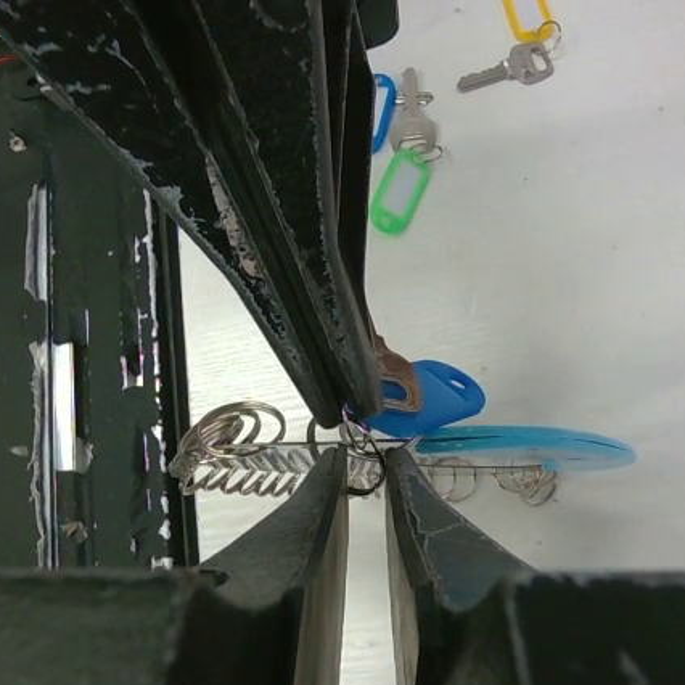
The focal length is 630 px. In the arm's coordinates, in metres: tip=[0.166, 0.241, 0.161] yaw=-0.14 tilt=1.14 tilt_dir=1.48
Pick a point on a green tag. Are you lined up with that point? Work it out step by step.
Green tag: pixel (401, 188)
Spot straight below the gripper: (405, 503)
Error right in the image: about 0.001 m
Error up in the image: about 0.164 m
Image right, in the arm's axes = (cos(yaw), sin(yaw)) = (cos(-0.14), sin(-0.14)) = (0.990, -0.140)
Image up, in the arm's axes = (-sin(yaw), cos(yaw)) = (0.140, 0.990)
Move = error right * image right + error up * image up = 0.001 * (0.990, -0.140) + 0.164 * (0.140, 0.990) = (0.024, 0.162) m
Target = tip + move = (0.166, 0.241) + (0.024, 0.162) = (0.190, 0.403) m
Distance to move = sqrt(0.024^2 + 0.162^2) = 0.164 m
Lined up (within 0.02 m)? 0.164 >= 0.02, so no
